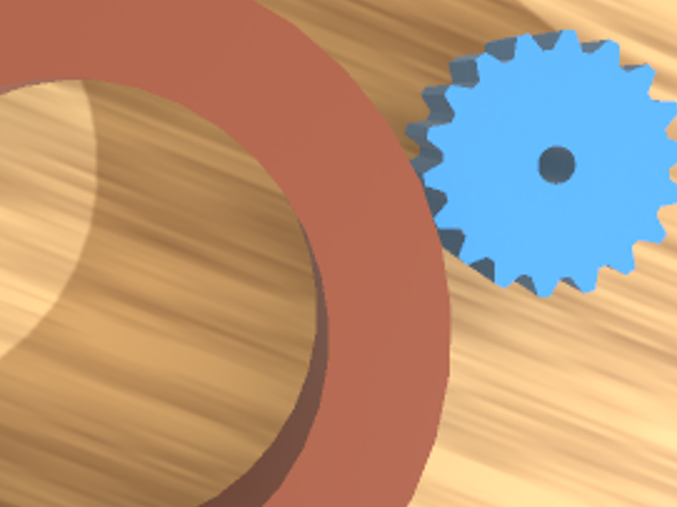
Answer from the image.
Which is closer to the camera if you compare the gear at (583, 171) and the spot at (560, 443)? gear at (583, 171)
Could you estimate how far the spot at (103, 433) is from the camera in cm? 20.6
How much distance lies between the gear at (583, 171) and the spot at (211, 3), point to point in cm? 5.9
